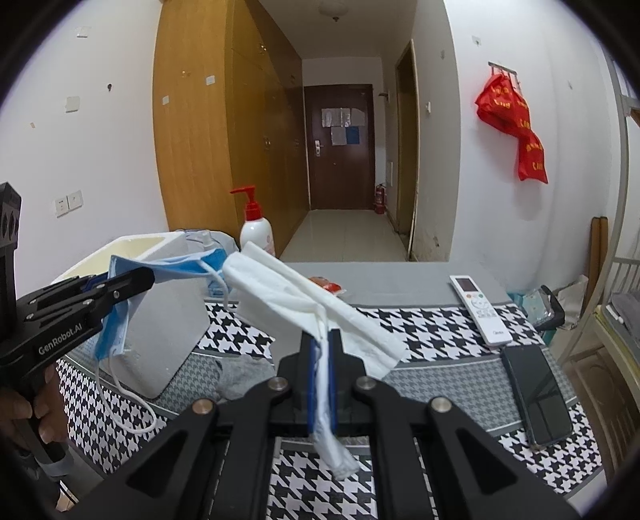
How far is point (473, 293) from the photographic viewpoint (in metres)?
0.373

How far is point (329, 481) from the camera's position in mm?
162

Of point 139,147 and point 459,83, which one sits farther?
point 139,147

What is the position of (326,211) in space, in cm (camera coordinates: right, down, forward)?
(9.1, -94.8, 377.5)

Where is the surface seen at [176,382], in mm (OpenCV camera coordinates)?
(-192, 147, 262)

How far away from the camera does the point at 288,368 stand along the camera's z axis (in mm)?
89

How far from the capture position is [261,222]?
0.363 m

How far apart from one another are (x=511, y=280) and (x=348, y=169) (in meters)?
2.914

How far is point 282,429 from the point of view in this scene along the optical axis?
0.064 m

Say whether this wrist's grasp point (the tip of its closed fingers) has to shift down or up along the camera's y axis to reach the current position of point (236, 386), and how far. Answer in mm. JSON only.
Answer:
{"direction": "down", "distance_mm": 95}

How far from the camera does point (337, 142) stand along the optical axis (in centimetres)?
333.8

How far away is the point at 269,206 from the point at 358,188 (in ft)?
6.762

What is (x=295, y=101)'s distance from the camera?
262.4cm

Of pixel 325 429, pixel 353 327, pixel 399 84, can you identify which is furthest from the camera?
pixel 399 84

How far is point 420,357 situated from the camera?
0.290 metres

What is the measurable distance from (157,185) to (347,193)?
290.1cm

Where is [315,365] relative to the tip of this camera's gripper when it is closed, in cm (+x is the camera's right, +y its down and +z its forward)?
(-0.3, 0.2, -3.3)

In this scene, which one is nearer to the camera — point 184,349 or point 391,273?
point 184,349

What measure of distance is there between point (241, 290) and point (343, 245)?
2.449m

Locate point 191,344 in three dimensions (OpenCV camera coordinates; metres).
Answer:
(-0.189, 0.106, 0.315)

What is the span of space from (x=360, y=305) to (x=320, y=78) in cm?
387.5

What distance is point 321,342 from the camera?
0.353 ft

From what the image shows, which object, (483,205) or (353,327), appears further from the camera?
(483,205)

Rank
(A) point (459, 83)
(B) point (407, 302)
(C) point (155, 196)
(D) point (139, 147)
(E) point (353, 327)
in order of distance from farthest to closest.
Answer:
(C) point (155, 196) > (D) point (139, 147) > (A) point (459, 83) > (B) point (407, 302) > (E) point (353, 327)

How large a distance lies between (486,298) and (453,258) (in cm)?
99.7

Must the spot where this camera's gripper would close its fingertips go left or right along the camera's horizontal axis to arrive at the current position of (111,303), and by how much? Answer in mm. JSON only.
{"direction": "left", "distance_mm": 139}

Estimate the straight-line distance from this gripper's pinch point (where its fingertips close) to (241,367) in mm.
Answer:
184
